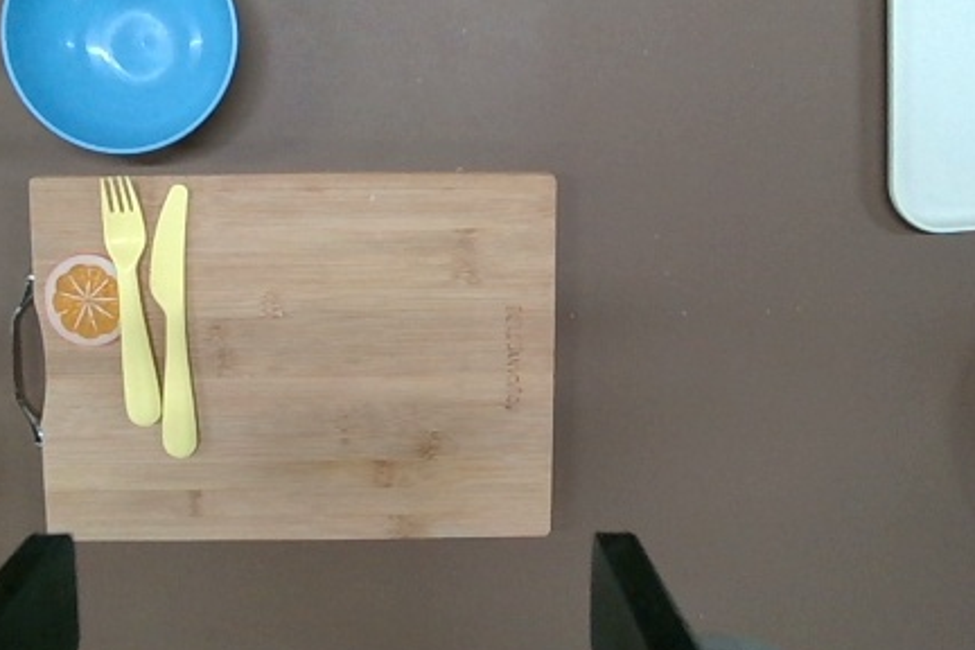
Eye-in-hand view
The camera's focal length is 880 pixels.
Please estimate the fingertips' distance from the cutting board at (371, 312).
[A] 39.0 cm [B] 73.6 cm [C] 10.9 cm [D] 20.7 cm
A
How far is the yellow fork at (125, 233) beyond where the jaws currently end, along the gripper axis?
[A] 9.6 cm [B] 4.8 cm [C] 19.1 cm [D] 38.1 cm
D
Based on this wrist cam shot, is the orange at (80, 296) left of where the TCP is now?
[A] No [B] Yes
B
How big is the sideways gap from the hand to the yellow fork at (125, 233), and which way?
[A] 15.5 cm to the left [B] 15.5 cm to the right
A
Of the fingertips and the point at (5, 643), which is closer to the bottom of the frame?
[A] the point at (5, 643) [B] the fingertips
A
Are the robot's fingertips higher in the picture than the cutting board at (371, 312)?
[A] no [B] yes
A
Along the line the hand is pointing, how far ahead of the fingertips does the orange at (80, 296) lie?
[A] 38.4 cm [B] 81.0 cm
A
